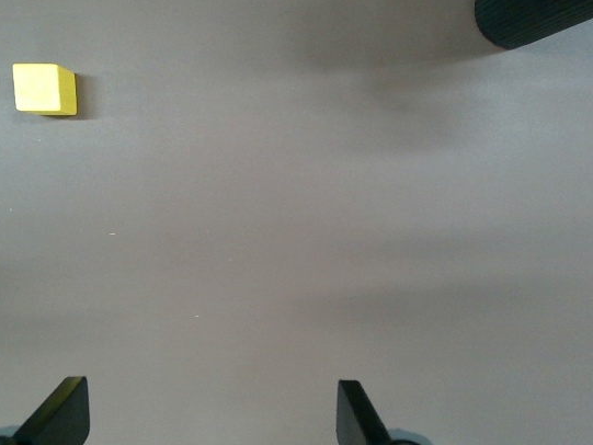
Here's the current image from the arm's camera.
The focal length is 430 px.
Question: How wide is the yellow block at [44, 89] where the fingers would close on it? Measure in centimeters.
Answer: Just about 6.5 cm.

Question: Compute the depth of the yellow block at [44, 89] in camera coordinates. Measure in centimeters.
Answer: It's roughly 45.5 cm from the lens.

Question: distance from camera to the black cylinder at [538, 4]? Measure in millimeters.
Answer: It's 393 mm away.

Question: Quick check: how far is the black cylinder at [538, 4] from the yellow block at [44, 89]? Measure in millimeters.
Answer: They're about 498 mm apart.

